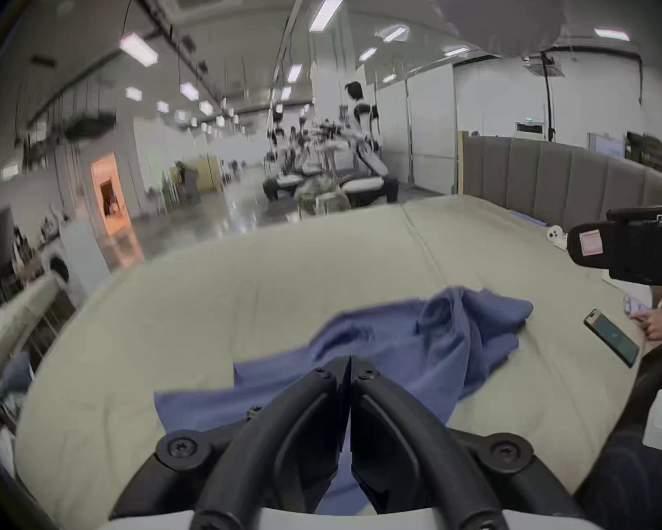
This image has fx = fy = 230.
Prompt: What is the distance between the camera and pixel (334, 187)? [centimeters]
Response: 149.8 cm.

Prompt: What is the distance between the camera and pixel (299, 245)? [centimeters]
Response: 74.5 cm.

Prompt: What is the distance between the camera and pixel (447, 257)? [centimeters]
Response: 52.2 cm.

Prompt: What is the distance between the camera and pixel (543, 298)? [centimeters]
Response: 32.1 cm.

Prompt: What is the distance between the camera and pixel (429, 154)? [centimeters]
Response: 283.9 cm.

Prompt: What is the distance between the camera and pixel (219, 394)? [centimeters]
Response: 27.8 cm.

